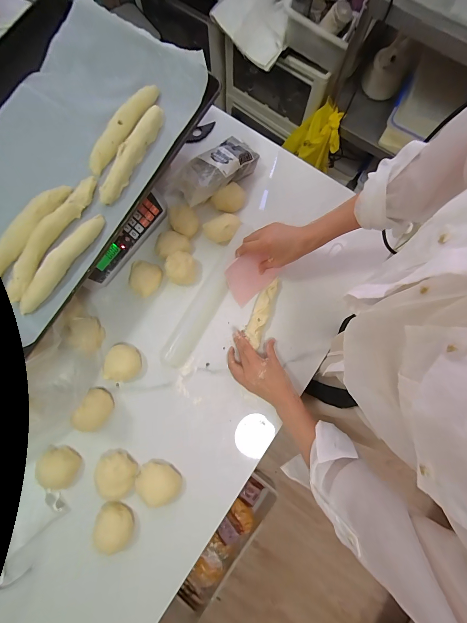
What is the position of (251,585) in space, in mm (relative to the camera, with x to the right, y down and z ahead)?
(75, 1178, 1174)

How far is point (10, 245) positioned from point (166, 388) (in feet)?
1.17

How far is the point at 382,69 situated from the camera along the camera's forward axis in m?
1.03

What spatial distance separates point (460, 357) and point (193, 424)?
0.46 meters

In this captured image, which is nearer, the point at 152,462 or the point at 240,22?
the point at 152,462

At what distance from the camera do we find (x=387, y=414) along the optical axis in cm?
31.4

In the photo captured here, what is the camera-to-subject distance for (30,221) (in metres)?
0.44

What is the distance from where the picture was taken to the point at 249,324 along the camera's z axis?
53.5 centimetres

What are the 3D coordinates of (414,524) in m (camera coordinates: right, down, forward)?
(0.161, 0.190, 0.243)

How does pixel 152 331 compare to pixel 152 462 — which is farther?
pixel 152 331

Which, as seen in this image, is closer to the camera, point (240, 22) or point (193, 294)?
point (193, 294)

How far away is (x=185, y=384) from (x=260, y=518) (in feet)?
3.17

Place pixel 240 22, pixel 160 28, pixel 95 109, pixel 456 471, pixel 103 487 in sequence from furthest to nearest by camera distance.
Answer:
pixel 160 28, pixel 240 22, pixel 95 109, pixel 103 487, pixel 456 471

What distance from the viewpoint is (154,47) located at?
501mm

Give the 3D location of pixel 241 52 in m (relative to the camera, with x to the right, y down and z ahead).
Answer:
(0.030, -0.987, 1.039)

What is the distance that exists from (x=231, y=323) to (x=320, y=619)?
1453mm

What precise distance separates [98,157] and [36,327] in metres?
0.31

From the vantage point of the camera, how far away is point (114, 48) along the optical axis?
510mm

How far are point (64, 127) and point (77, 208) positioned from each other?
19.6 cm

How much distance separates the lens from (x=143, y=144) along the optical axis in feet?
1.60

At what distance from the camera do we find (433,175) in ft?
1.09

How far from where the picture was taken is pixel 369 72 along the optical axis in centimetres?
102.0

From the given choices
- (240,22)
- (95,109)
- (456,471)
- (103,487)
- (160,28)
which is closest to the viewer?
(456,471)
